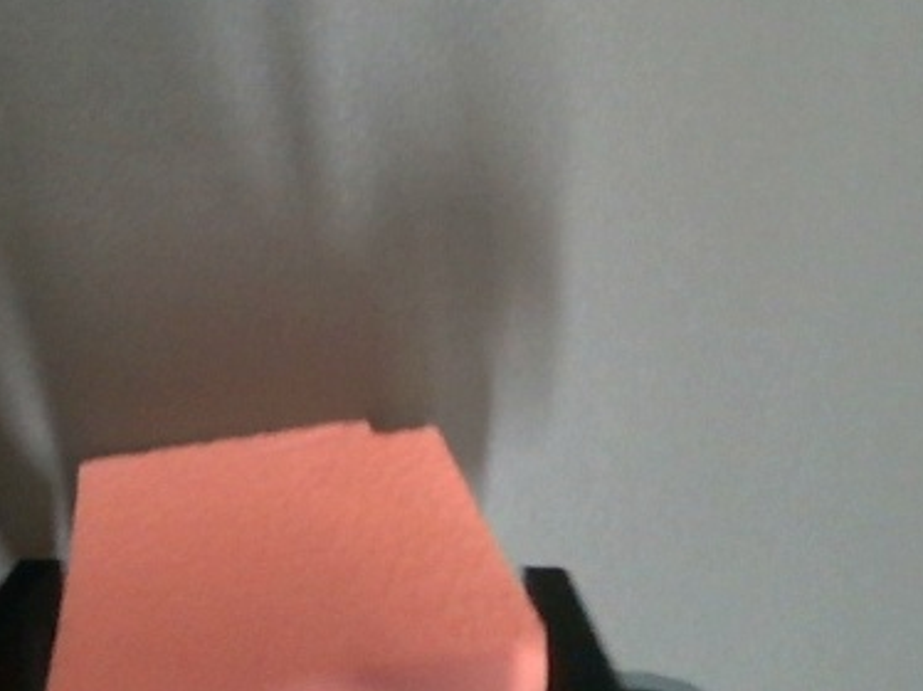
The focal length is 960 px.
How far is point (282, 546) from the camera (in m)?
0.133
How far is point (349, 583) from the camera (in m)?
0.125
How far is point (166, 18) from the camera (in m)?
0.138
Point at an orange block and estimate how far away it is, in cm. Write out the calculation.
Position in the image: (299, 665)
Endpoints: (57, 637), (544, 637)
Apparent span = 544 - 57 = 487 px
True span ≈ 6.0 cm
Distance from the camera = focal length × true span / apparent span = 960 × 6.0 / 487 = 11.8 cm
